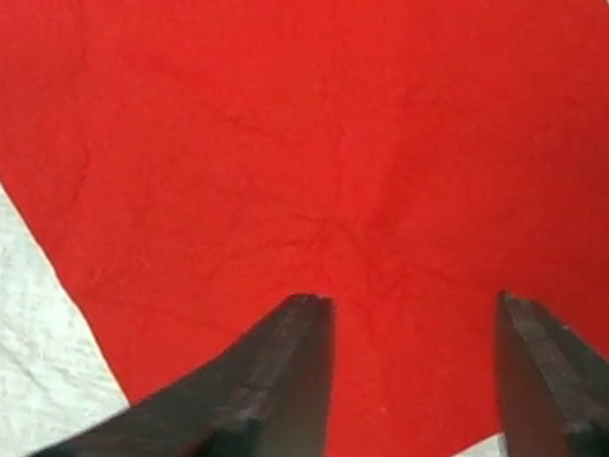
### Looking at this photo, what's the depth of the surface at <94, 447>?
~3.2 in

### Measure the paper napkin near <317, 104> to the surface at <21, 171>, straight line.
~4.2 in

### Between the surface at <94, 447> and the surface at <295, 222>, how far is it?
~7.1 in

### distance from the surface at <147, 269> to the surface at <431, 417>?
~4.2 in

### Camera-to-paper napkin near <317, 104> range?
~9.9 in

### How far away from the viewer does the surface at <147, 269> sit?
~11.0 in

